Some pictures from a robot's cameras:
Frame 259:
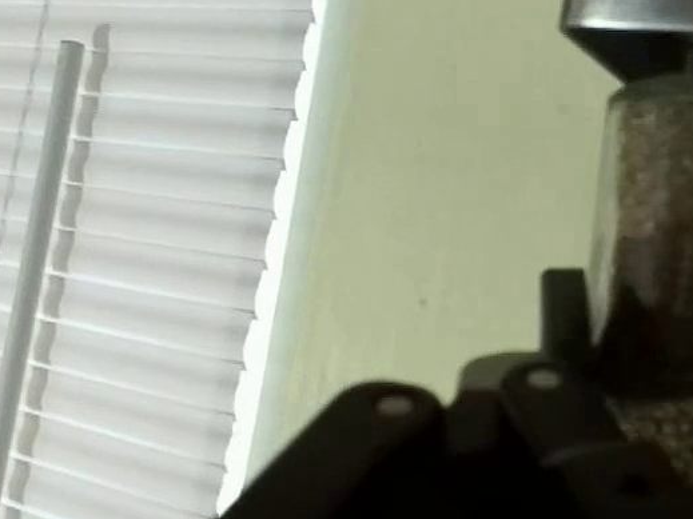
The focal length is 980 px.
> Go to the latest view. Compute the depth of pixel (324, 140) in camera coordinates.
Along the camera's viewing axis, pixel (324, 140) is 408mm out.
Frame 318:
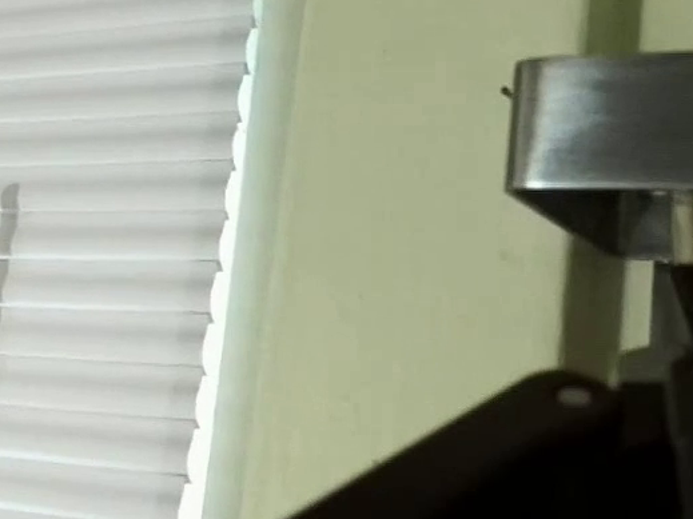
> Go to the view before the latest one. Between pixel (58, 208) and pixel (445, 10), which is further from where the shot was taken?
Ranking pixel (445, 10) and pixel (58, 208) by depth, the farther comes out as pixel (58, 208).
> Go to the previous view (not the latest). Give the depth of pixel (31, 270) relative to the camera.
Pixel (31, 270) appears at a camera distance of 489mm.
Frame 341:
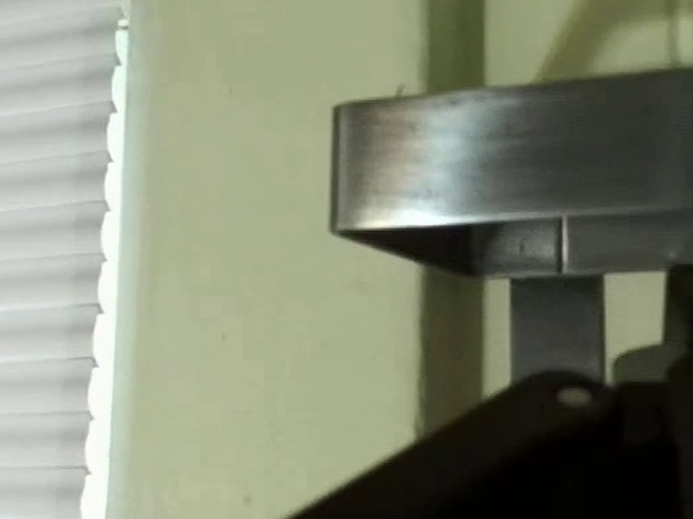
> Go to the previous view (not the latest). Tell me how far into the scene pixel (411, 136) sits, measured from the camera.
Looking through the camera, pixel (411, 136) is about 265mm away.
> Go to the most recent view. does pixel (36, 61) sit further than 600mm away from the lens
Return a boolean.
False
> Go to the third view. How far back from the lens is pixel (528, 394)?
From the lens, pixel (528, 394) is about 118mm away.
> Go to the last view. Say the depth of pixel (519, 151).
Along the camera's viewing axis, pixel (519, 151) is 171mm out.
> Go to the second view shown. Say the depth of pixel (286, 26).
Looking through the camera, pixel (286, 26) is about 418mm away.
